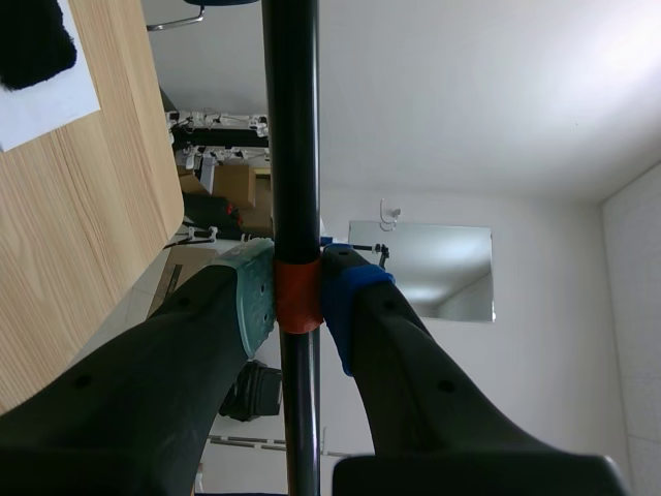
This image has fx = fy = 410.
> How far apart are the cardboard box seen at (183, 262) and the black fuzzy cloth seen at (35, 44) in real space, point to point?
203.1 centimetres.
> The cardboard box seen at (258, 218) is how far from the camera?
259.3 centimetres.
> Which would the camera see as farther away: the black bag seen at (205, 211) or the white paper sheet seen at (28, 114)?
The black bag.
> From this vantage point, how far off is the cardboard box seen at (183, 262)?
218.3 centimetres.
